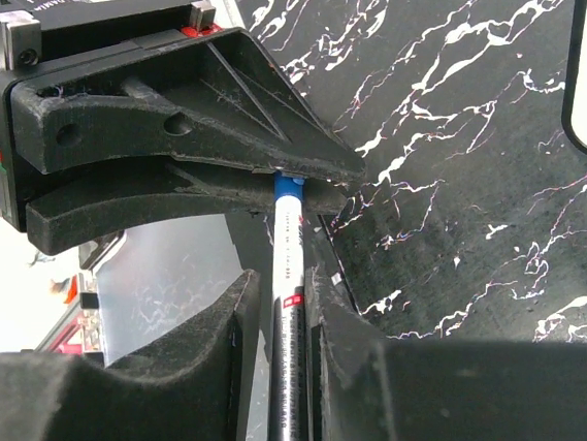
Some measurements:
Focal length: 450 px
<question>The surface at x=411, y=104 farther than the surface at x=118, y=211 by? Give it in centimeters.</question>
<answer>About 21.0 cm</answer>
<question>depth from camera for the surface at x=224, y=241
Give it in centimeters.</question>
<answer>About 53.2 cm</answer>
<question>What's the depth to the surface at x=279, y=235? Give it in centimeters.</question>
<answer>About 15.5 cm</answer>
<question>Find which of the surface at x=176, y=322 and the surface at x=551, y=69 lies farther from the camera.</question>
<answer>The surface at x=176, y=322</answer>
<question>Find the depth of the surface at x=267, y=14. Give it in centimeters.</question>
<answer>About 53.9 cm</answer>
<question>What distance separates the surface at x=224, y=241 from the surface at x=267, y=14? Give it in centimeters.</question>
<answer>About 27.6 cm</answer>
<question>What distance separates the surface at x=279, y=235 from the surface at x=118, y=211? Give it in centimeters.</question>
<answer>About 5.8 cm</answer>
